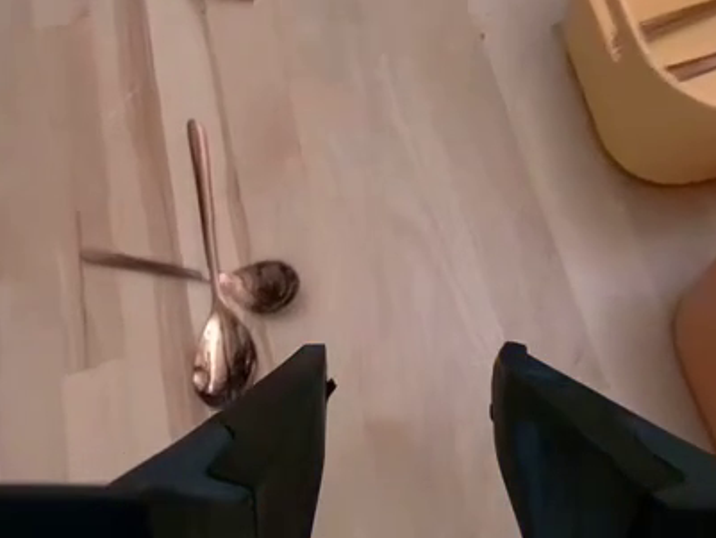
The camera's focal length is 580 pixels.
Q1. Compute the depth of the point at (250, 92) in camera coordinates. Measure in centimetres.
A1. About 42 centimetres.

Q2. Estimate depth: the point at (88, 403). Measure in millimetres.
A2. About 369 millimetres.

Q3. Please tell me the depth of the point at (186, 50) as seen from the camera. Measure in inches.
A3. About 17 inches.

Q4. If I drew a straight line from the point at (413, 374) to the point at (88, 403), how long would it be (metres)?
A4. About 0.21 metres.

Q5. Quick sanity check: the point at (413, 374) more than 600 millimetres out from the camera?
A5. No.

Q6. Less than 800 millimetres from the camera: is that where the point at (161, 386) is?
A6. Yes.

